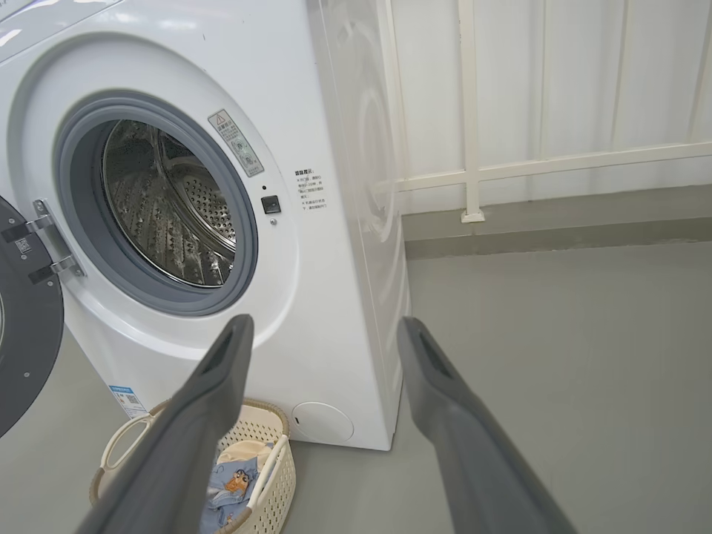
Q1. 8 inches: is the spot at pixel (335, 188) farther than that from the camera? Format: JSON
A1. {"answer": true}

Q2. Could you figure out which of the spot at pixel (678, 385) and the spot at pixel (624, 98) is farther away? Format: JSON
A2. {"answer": "spot at pixel (624, 98)"}

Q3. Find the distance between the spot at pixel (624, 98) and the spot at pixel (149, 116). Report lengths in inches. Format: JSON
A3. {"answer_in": 47.4}

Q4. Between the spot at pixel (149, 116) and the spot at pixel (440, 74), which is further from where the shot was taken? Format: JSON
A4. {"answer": "spot at pixel (440, 74)"}

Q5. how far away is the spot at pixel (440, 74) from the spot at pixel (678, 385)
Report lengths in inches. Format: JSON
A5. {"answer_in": 37.2}

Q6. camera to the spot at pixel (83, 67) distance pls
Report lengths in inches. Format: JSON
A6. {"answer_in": 15.6}

